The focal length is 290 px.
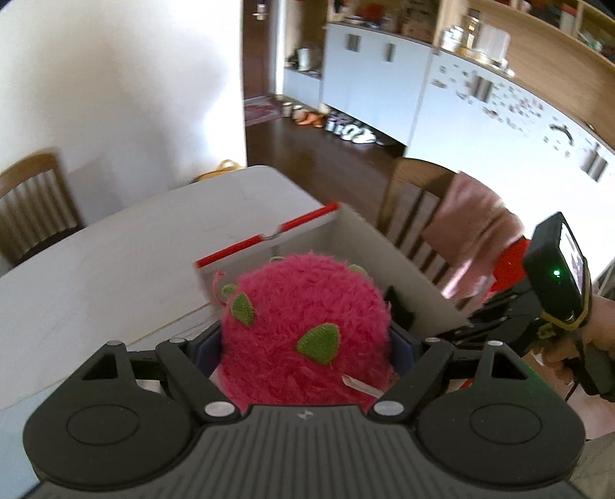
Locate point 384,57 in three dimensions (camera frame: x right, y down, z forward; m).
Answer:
(0.565, -1.417, 1.630)

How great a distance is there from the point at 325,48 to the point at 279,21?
0.667m

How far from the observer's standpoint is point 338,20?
179.8 centimetres

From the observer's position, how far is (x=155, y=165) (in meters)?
1.117

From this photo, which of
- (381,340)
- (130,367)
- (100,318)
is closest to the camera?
(130,367)

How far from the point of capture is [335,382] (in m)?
0.108

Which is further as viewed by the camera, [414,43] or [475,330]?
[414,43]

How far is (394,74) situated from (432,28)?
476 mm

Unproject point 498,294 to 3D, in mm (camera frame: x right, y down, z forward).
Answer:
(214, 42, 265)

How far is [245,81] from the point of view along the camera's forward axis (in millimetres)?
2571

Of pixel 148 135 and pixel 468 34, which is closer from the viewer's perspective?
pixel 148 135

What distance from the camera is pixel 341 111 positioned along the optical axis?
2382 mm

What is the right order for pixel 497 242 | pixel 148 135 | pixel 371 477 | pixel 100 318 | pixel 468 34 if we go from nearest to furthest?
pixel 371 477
pixel 100 318
pixel 497 242
pixel 148 135
pixel 468 34

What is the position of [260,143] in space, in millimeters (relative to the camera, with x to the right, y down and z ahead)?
(-355, -905, 2163)

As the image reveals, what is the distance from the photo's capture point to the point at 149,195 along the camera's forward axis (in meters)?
1.191

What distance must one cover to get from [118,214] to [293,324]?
1.807ft

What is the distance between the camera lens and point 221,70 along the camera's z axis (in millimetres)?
1004

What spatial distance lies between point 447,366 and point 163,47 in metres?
1.232

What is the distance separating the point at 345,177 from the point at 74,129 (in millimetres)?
1620

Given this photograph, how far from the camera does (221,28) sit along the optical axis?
2.826 feet

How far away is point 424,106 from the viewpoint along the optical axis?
161.5 cm

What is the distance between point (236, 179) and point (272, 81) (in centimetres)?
271.2

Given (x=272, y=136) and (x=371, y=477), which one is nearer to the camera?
(x=371, y=477)
